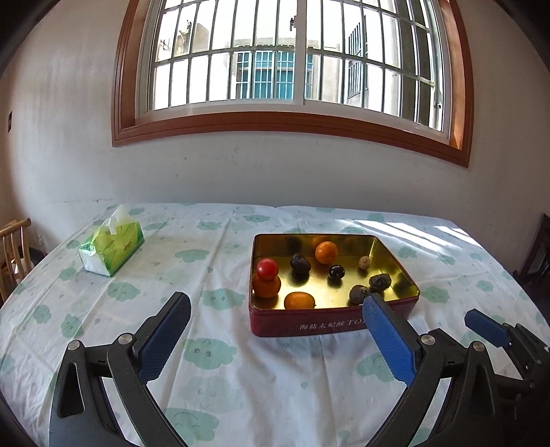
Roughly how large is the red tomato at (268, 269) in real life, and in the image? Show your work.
Real size ≈ 3.1 cm
Endpoints: (255, 269), (278, 269)
Size in the image = 278 - 255 = 23 px
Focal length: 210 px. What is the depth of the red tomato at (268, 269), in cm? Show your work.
Distance from the camera = focal length · real size / size in the image = 210 · 3.1 / 23 = 28.3 cm
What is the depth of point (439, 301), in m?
0.278
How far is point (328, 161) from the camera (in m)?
0.672
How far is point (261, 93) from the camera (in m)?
0.759
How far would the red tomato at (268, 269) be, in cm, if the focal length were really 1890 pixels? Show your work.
Distance from the camera = focal length · real size / size in the image = 1890 · 3.1 / 23 = 254.7 cm
